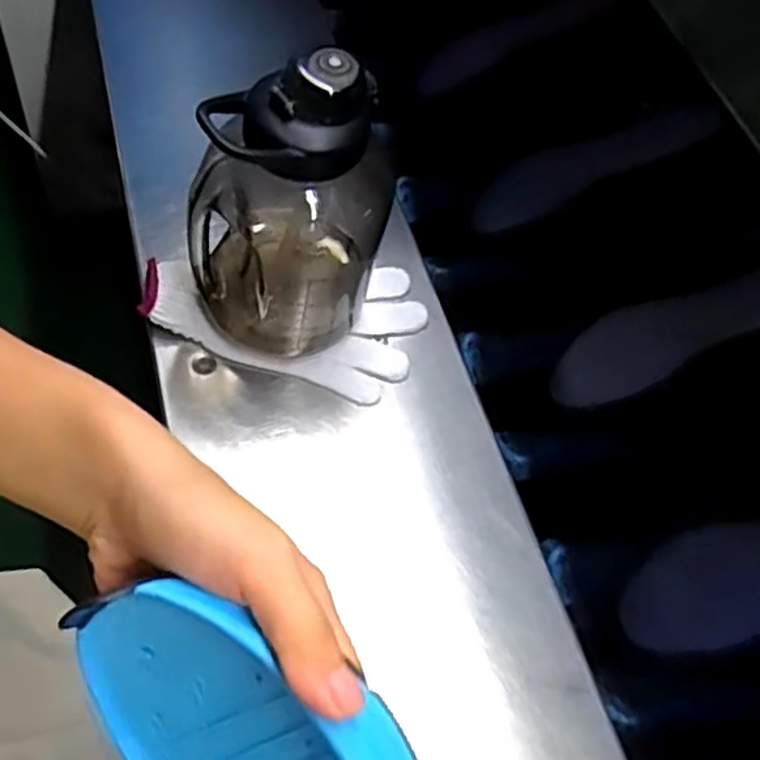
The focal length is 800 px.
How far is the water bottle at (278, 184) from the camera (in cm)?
54.4
